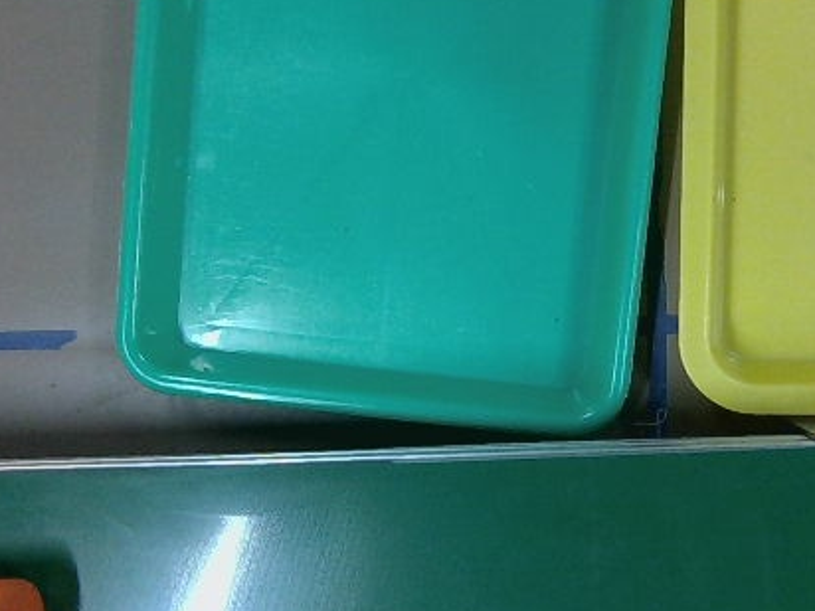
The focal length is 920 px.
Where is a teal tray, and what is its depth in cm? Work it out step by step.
Pixel: (398, 74)
Edges: (132, 118), (651, 156)
Span in the image = sqrt((651 - 132)^2 + (156 - 118)^2) = 520 px
Real span ≈ 25.0 cm
Depth = focal length * real span / span in the image = 920 * 25.0 / 520 = 44.2 cm
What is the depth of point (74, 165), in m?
0.471
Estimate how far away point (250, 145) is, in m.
0.463
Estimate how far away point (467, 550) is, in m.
0.407
